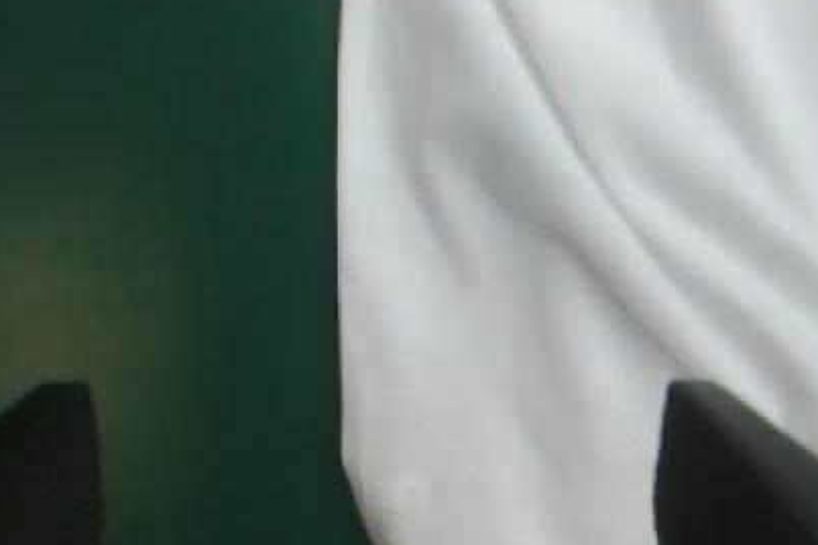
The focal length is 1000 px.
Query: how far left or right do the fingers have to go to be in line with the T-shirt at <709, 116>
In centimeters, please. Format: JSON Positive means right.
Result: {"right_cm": 8.5}
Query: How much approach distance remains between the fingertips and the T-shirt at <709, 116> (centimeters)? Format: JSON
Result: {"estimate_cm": 14.6}
